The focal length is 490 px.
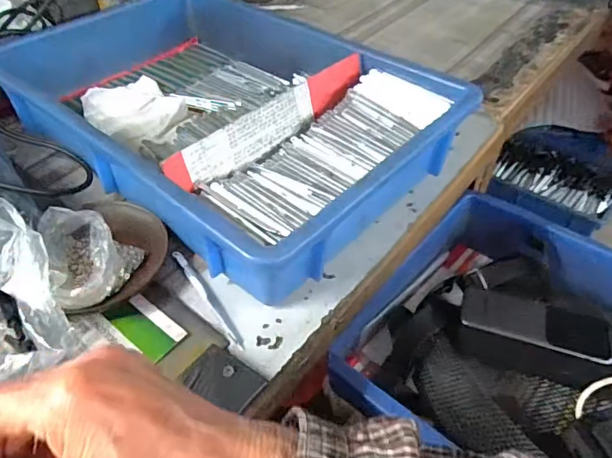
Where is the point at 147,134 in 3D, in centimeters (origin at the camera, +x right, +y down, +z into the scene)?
(-16.4, -9.8, 50.7)

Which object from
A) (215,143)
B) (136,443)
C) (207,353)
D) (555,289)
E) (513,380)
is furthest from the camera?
(555,289)

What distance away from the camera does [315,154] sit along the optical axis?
0.44 m

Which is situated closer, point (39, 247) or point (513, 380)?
point (39, 247)

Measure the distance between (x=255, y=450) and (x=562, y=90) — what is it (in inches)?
67.43

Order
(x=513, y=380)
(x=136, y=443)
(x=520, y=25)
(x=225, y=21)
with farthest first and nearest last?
(x=520, y=25)
(x=225, y=21)
(x=513, y=380)
(x=136, y=443)

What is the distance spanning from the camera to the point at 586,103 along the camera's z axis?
5.212ft

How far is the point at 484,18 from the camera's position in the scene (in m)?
0.77

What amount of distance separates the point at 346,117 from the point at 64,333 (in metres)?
0.30

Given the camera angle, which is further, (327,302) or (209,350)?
(327,302)

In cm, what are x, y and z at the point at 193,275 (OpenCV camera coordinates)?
(-9.0, 3.7, 38.9)

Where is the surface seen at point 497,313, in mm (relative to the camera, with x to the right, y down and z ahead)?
(184, 82, 478)

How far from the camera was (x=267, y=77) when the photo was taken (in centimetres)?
60.2

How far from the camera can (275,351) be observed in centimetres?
34.7

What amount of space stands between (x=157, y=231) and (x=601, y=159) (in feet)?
4.83

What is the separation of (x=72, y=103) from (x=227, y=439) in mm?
490

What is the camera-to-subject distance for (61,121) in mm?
422

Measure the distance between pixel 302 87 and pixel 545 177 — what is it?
1.15 m

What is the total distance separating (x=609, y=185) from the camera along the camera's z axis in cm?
146.9

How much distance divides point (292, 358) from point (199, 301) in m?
0.09

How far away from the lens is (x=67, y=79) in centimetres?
55.3

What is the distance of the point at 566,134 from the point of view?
1.51 metres

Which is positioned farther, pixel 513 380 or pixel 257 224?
pixel 513 380
